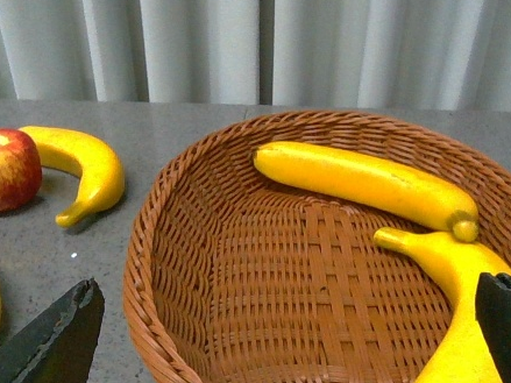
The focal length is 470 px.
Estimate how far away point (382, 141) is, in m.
0.406
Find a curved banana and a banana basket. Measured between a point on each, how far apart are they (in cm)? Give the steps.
Curved banana: pixel (404, 190), depth ≈ 34.5 cm
Banana basket: pixel (285, 332), depth ≈ 27.8 cm
Gap across the image ≈ 12.7 cm
Depth gap = 34.5 − 27.8 = 6.7 cm
Distance = √(gap across the image² + depth gap²) = √(12.7² + 6.7²) = 14.4 cm
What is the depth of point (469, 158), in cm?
35.4
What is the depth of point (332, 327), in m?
0.282
